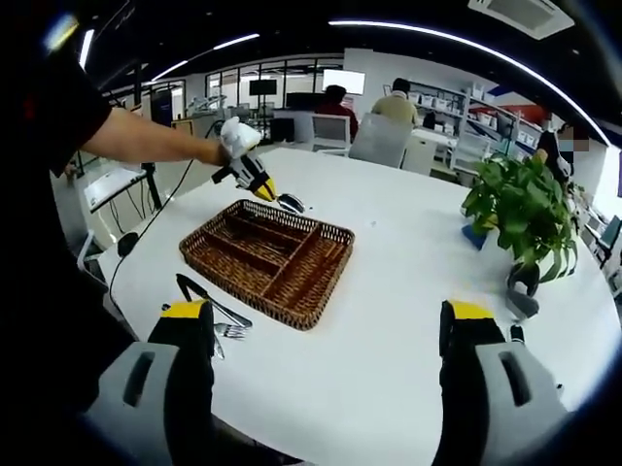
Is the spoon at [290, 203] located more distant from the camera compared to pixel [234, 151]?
yep
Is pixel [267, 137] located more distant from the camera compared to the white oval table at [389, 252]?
yep
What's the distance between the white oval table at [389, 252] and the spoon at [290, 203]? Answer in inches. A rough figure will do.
12 inches
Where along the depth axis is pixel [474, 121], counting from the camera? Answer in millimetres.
3290 millimetres
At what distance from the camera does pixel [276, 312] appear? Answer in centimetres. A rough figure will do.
32 centimetres
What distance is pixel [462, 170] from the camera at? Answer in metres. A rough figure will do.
2.22 metres
